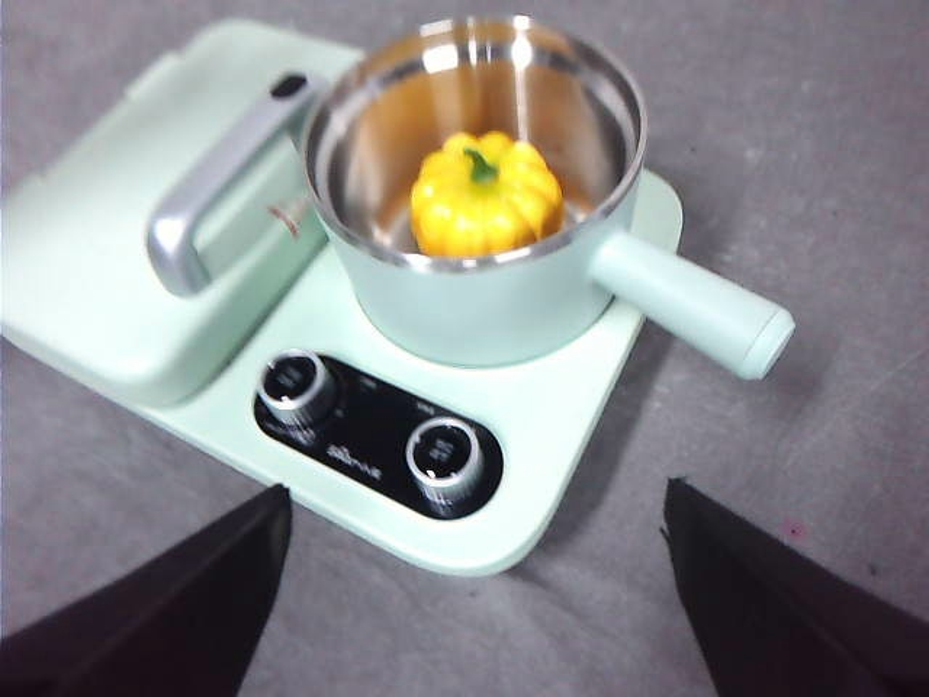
### What planar move lines the claw up with the yellow pumpkin at (486,193), no forward motion?
right: 0.2 inches; up: 1.0 inches

### Quick one: fingertip distance to the open steamer at (472,278)?
approximately 6.1 inches

### After going 20 inches forward, am I still short of the yellow pumpkin at (486,193)?
no

